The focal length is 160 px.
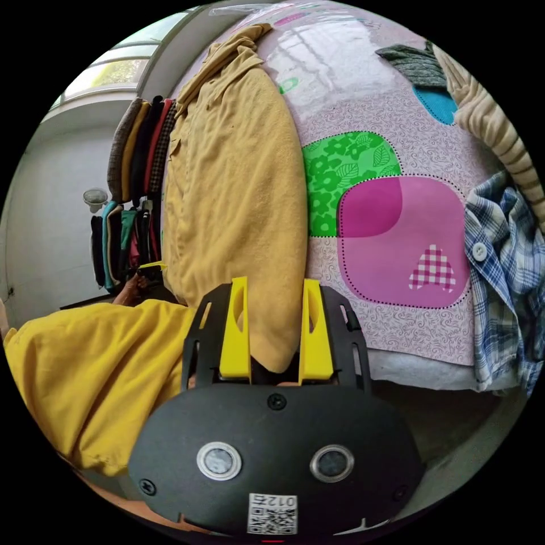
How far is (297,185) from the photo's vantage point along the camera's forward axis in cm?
14.7

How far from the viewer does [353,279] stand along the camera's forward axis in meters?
0.136

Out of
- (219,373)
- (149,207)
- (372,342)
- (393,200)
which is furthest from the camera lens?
(149,207)

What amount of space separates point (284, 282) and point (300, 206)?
79 mm

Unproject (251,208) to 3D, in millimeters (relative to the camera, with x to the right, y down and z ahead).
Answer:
(-27, -81, 180)

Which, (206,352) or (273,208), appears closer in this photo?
(206,352)

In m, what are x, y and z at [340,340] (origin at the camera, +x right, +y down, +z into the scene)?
(0.033, 0.032, 0.071)

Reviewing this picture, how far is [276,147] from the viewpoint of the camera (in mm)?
150

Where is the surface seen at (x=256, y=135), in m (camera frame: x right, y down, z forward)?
(-0.023, -0.196, 0.171)

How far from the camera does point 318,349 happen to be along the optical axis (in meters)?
0.067

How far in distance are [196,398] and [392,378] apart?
181 millimetres

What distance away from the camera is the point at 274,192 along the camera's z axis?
0.162 metres

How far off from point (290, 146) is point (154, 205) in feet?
3.076

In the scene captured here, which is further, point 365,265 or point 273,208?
point 273,208

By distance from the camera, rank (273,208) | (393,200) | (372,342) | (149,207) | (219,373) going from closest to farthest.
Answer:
(219,373), (393,200), (372,342), (273,208), (149,207)

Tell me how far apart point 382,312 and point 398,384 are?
0.298 ft

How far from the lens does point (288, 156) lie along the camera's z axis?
0.145 m

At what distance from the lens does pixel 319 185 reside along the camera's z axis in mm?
145

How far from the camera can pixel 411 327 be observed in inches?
4.09

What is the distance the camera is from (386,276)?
0.116m

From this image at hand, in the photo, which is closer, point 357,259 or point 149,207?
point 357,259

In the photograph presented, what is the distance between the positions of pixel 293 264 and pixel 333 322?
0.282ft

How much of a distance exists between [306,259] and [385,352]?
0.417 ft
